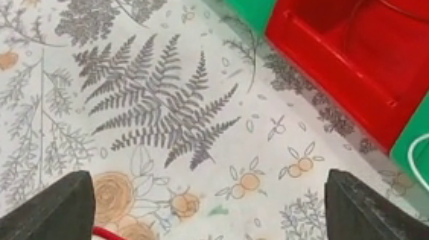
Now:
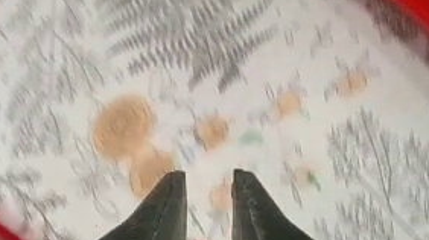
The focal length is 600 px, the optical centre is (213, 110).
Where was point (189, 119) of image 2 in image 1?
[165, 193]
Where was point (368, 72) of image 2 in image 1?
[314, 158]
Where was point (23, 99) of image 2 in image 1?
[15, 170]
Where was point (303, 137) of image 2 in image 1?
[261, 211]
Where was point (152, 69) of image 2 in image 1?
[133, 148]
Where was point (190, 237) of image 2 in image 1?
out of view
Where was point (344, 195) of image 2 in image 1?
out of view
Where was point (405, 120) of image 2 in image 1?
hidden
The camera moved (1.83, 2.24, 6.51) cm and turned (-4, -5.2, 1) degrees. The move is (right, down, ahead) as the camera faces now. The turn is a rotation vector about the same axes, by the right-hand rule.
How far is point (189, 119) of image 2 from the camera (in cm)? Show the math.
Match in image 1: (165, 193)
Lens distortion: small
Without the rotation = (165, 193) rotated by (4, 5.2, -1) degrees = (221, 151)
Parallax in x = 221 - 189 = 32 px
Pixels from centre = 221 - 213 = 8 px
Depth = (focal length · move right - pixels from centre · move ahead) / parallax = (600 · 1.83 - 8 · 6.51) / 32 = (1098 - 52.08) / 32 = 1045.92 / 32 = 32.7 cm
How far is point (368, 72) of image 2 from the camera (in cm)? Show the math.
Match in image 1: (314, 158)
Lens distortion: small
Without the rotation = (314, 158) rotated by (4, 5.2, -1) degrees = (371, 114)
Parallax in y = 114 - 72 = 42 px
Pixels from centre = 114 - 110 = 4 px
Depth = (focal length · move down - pixels from centre · move ahead) / parallax = (600 · 2.24 - 4 · 6.51) / 42 = (1344 - 26.04) / 42 = 1317.96 / 42 = 31.4 cm
